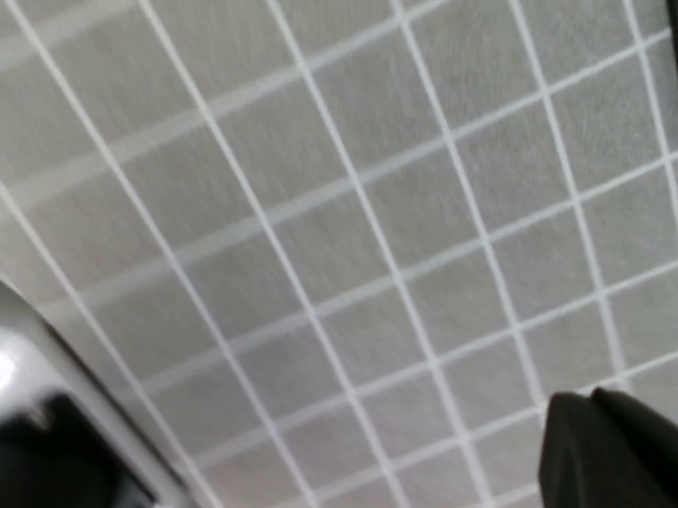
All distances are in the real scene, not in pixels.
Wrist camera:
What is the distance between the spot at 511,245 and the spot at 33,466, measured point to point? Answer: approx. 231 mm
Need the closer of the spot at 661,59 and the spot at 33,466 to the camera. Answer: the spot at 33,466
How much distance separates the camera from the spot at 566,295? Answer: approx. 341 mm
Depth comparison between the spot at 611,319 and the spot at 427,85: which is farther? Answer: the spot at 611,319
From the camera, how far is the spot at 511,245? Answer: approx. 322 mm
